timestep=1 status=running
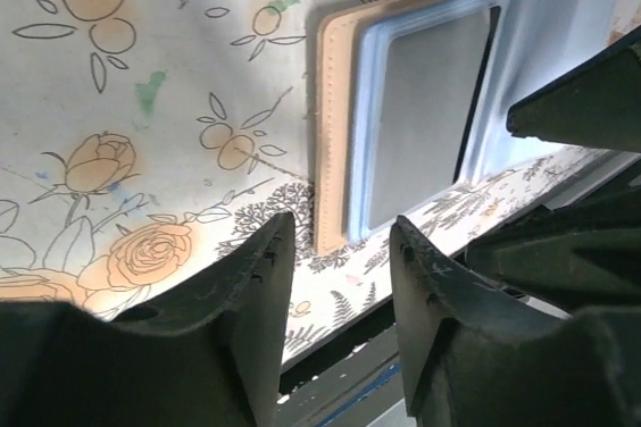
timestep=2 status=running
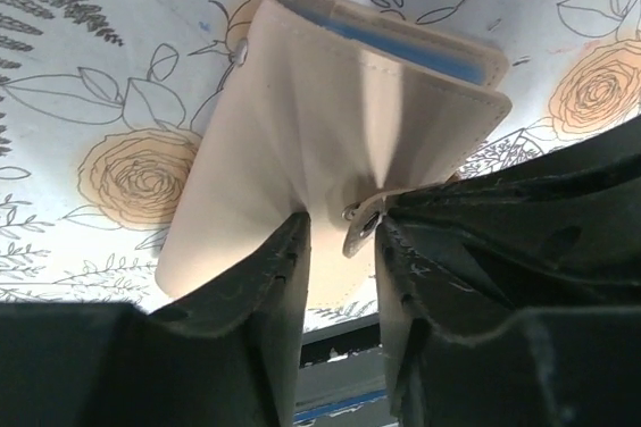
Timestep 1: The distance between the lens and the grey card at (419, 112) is 182 millimetres.
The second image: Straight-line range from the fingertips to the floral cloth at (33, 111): 86 millimetres.
